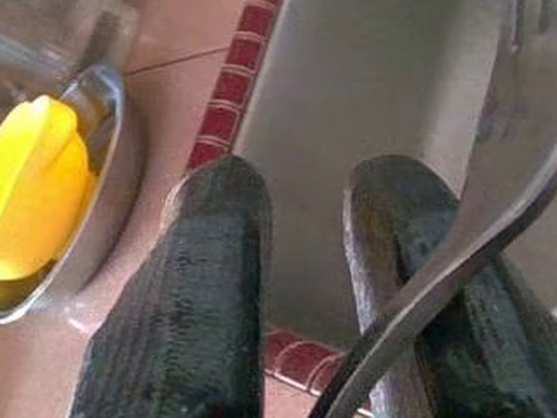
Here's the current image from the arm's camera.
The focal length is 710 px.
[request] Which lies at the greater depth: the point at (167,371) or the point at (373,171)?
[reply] point at (373,171)
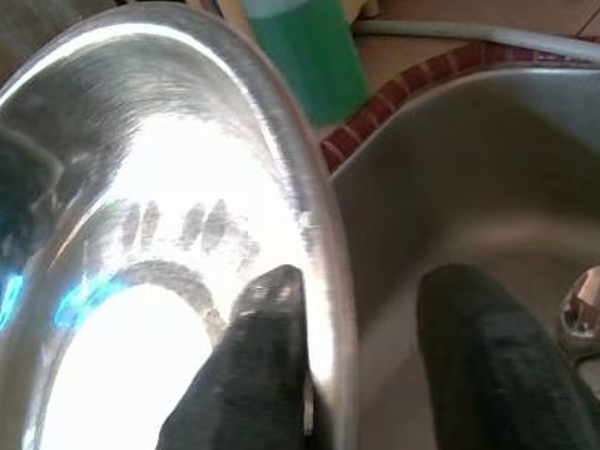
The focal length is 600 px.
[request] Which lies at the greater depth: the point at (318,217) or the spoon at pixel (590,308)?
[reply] spoon at pixel (590,308)
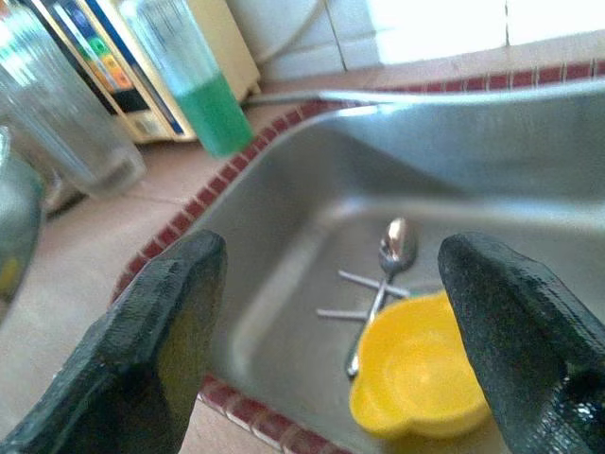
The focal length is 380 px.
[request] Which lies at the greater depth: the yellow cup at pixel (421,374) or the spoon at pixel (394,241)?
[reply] spoon
